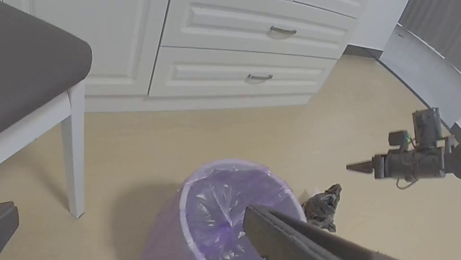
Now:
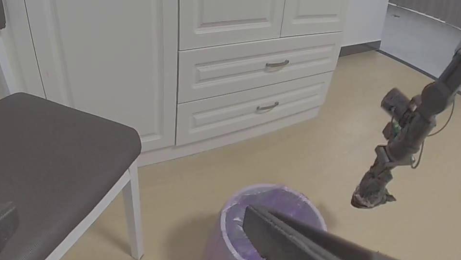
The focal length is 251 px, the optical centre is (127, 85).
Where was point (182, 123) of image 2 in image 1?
[160, 71]
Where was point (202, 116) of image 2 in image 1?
[185, 68]
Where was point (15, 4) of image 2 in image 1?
out of view
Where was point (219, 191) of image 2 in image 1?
[186, 158]
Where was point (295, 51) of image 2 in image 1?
[305, 23]
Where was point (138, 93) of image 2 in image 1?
[115, 21]
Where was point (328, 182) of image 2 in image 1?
[306, 176]
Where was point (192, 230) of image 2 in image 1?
[146, 196]
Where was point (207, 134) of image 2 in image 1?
[186, 91]
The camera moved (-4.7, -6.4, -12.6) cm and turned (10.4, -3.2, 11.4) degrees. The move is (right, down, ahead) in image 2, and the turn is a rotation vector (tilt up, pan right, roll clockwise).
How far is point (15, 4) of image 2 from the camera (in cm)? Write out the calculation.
Match in image 1: out of view, so can't triangulate
Estimated depth ~ 56.7 cm
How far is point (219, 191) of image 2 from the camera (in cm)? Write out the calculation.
Match in image 1: (186, 158)
Lens distortion: too large to triangulate
Estimated depth ~ 78.0 cm
